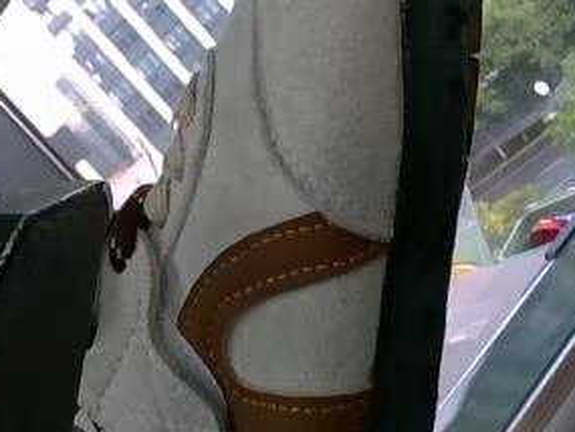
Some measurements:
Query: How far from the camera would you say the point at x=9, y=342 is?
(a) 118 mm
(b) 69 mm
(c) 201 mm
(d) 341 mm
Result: (b)
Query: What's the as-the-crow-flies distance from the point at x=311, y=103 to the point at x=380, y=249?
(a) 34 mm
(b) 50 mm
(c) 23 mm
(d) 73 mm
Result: (c)
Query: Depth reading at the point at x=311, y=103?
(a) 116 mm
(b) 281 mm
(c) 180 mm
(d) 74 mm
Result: (a)
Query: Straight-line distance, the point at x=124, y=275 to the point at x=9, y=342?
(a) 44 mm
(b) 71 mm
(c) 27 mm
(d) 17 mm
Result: (b)
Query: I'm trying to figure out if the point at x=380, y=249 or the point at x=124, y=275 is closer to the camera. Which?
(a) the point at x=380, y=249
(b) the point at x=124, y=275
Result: (a)
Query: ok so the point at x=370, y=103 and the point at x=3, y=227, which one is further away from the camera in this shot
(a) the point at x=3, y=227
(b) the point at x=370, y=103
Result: (b)
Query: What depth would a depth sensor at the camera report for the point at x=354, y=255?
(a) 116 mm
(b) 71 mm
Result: (a)
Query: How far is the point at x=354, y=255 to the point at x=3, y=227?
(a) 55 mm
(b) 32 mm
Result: (a)
